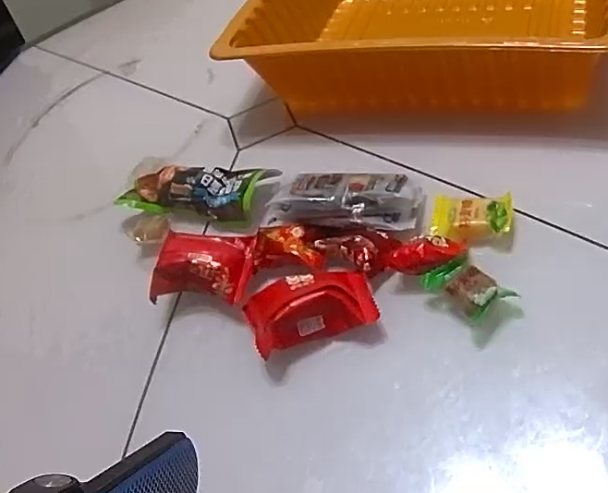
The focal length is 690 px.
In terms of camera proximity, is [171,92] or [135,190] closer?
[135,190]

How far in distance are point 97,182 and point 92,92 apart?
14.6cm

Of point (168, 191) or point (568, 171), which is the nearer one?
point (568, 171)

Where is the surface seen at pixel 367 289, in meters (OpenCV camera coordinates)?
(0.033, 0.023, 0.363)

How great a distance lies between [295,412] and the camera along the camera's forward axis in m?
0.34

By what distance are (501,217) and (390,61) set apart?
0.13m

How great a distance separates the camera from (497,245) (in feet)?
1.22

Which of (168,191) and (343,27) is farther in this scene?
(343,27)

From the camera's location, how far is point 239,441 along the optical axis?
34.0 centimetres

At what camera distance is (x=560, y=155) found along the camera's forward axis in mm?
402

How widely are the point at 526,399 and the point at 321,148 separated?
235 mm

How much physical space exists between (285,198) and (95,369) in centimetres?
15.4

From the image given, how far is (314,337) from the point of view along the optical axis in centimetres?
35.9

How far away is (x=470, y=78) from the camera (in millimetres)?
428

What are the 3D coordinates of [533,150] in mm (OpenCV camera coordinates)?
(142, -61, 412)

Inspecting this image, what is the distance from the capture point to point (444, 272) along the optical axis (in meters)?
0.35

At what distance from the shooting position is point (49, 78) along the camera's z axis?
692 mm
